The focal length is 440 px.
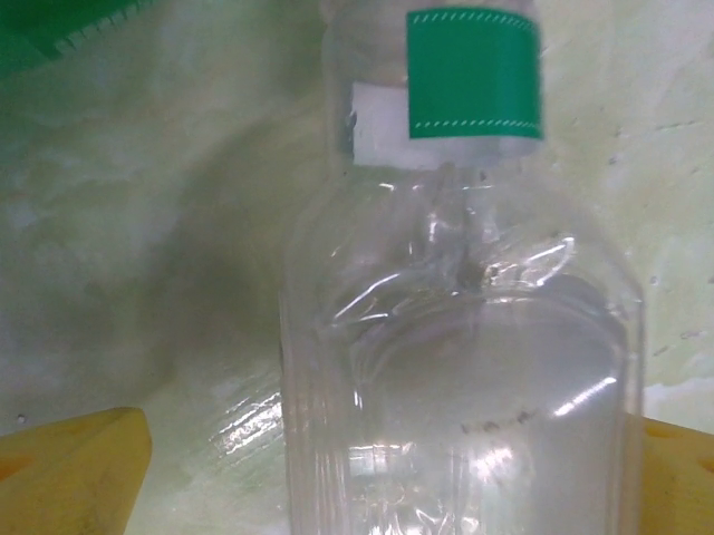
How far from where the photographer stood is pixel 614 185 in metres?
0.117

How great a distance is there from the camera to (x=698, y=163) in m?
0.119

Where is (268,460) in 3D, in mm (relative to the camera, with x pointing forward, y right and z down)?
(117, -24, 52)

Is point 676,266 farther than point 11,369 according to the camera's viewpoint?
Yes

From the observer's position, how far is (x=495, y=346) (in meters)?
0.110

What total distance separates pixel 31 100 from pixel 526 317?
126mm

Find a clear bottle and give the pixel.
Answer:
(456, 367)

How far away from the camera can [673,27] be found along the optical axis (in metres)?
0.111

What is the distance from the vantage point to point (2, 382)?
10.4cm

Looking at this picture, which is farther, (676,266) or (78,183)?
(676,266)

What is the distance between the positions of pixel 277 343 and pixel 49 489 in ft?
0.180

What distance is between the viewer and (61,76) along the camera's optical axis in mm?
93

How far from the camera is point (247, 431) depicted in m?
0.115

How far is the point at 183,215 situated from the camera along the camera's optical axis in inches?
4.03

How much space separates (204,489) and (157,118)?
0.312 ft

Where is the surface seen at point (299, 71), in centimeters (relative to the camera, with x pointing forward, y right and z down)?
(10.0, -1.3, -4.5)

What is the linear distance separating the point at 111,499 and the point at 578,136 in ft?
0.440
